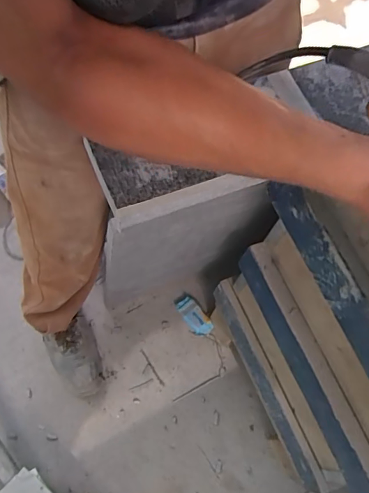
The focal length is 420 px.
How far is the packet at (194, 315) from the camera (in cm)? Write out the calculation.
Edges: (179, 296), (208, 335)
True size ~ 12.9 cm
Size in the image = sqrt((208 - 179)**2 + (335 - 296)**2) = 49 px
Depth = focal length * true size / size in the image = 420 * 12.9 / 49 = 110.6 cm
